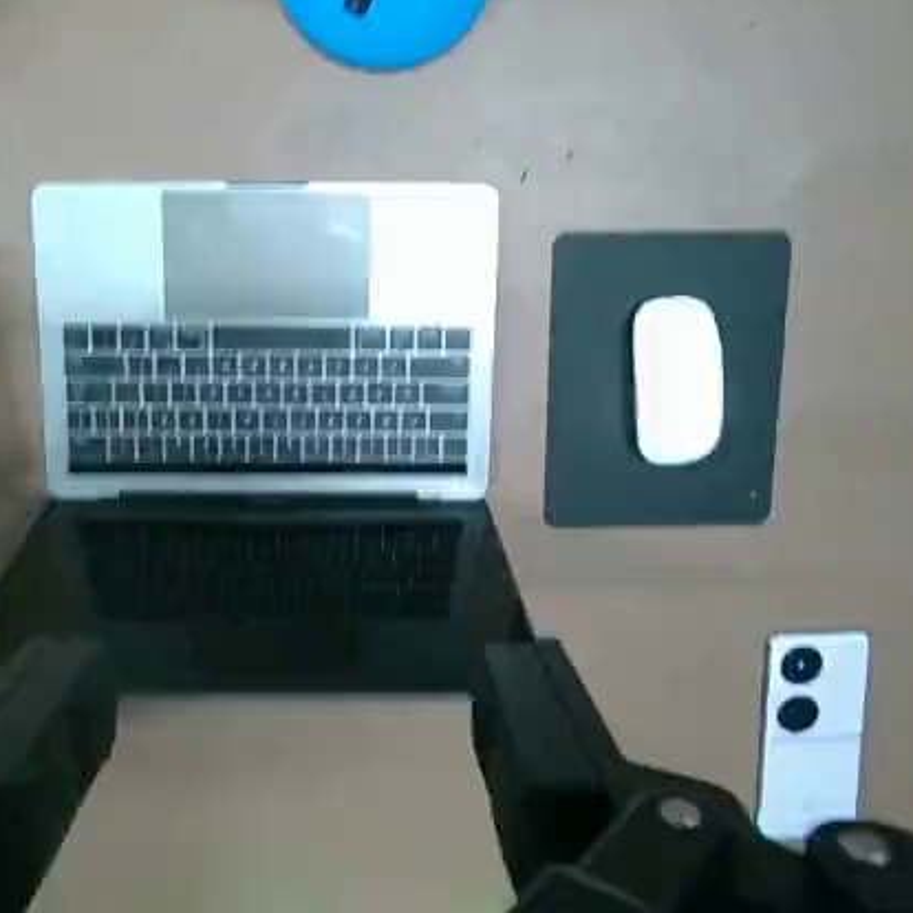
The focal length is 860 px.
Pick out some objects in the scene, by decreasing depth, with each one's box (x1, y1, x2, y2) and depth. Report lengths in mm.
white smartphone: [756, 631, 869, 842], 629 mm
dark gray mouse pad: [545, 232, 792, 527], 600 mm
silver laptop: [33, 183, 498, 501], 573 mm
white computer mouse: [633, 296, 723, 465], 562 mm

